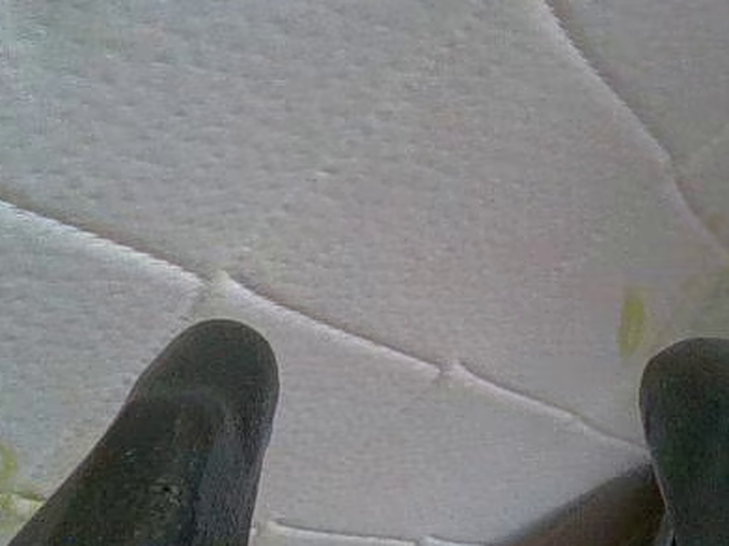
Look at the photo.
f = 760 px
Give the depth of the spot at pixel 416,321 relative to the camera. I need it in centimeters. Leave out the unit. 26.7
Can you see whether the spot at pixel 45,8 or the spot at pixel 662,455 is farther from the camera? spot at pixel 45,8
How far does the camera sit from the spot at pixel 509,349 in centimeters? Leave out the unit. 30.1
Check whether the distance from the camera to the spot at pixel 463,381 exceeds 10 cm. Yes.
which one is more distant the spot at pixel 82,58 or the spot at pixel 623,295 spot at pixel 623,295
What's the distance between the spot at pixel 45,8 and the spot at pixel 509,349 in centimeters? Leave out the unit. 20.7
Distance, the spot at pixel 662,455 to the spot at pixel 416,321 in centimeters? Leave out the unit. 17.3
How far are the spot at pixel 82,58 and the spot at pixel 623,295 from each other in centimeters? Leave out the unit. 22.3
